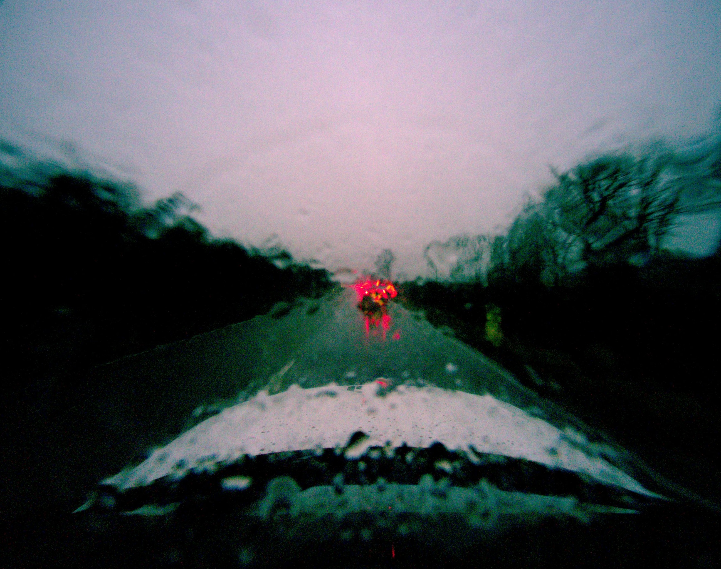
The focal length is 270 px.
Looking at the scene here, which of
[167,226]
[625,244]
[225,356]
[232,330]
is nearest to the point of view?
[225,356]

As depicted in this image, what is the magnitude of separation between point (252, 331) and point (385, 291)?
9580 mm

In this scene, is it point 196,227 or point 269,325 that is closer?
point 269,325

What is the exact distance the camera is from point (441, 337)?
25.5 feet

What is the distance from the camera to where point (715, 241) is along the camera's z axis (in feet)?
64.9

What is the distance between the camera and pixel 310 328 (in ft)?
32.0

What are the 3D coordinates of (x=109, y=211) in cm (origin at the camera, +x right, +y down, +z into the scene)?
(-1108, -306, 1167)

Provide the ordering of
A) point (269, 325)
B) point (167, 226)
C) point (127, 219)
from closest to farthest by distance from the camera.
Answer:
point (269, 325), point (127, 219), point (167, 226)

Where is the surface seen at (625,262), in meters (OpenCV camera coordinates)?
(24.27, -1.85, 25.16)

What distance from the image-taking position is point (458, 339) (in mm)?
7720

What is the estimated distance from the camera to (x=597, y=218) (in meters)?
25.8

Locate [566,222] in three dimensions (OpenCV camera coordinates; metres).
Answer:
(24.95, -7.46, 33.55)

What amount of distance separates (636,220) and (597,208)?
15.8 ft

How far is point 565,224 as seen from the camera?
3386 cm

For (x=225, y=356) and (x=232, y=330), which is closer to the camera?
(x=225, y=356)

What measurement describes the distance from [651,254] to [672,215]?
145 inches

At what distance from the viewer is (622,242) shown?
24.4m

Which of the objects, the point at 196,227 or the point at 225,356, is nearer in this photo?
the point at 225,356

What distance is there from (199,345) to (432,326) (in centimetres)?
714

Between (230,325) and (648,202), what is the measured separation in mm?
33329

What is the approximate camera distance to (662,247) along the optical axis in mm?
24652

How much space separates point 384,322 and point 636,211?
94.2 ft

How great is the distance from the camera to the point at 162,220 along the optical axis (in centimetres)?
1633
